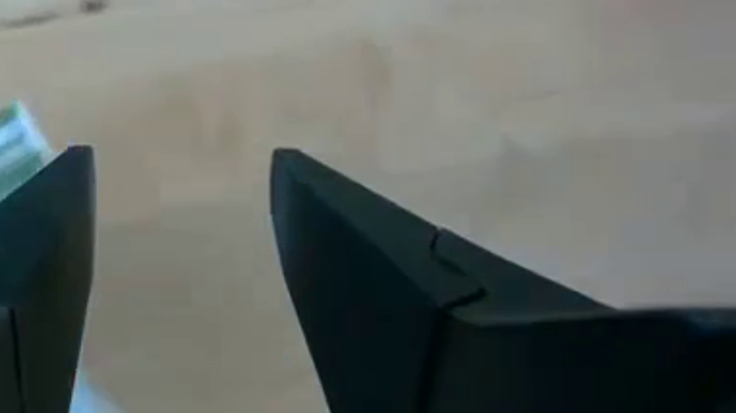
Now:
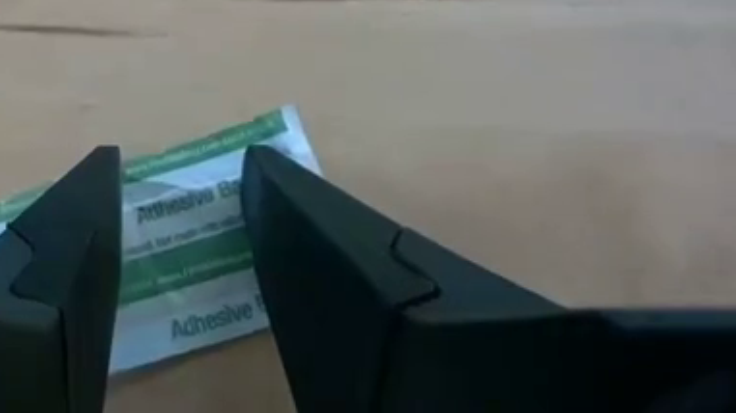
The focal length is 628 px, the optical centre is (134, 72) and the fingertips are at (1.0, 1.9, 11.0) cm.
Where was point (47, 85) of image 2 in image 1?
out of view
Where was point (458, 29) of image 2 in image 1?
[105, 29]
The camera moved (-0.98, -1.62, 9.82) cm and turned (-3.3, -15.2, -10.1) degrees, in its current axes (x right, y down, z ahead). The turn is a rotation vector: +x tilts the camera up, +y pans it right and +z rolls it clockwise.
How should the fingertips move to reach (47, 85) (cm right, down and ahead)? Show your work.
Match in image 1: out of view, so can't triangulate
Depth by eye ≈ 12.9 cm
Right of the camera = (x - centre x) · depth / focal length = (47 - 134) · 12.9 / 628 = -1.8 cm
Down from the camera = (y - centre y) · depth / focal length = (85 - 72) · 12.9 / 628 = 0.3 cm
Offset = (right, down, depth) - fingertips = (-1.8, 0.3, 12.9) - (1.0, 1.9, 11.0) = (-2.8, -1.6, 1.9) cm
Between the fingers? no
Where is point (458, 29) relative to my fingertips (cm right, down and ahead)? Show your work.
Match in image 1: (105, 29)
Lens distortion: small
Corrected for the turn = (105, 29) rotated by (3.3, 15.2, 10.1) degrees = (285, 1)
Disparity in x = 285 - 458 = -173 px
Pixels from centre = 285 - 134 = 151 px
Depth = (focal length · move right - pixels from centre · move ahead) / disparity = (628 · (-0.98) - 151 · 9.82) / (-173) = (-615.44 - 1482.82) / (-173) = -2098.26 / (-173) = 12.1 cm
Right of the camera = (x - centre x) · depth / focal length = (458 - 134) · 12.1 / 628 = 6.2 cm
Down from the camera = (y - centre y) · depth / focal length = (29 - 72) · 12.1 / 628 = -0.8 cm
Offset = (right, down, depth) - fingertips = (6.2, -0.8, 12.1) - (1.0, 1.9, 11.0) = (5.2, -2.7, 1.1) cm
Between the fingers? no
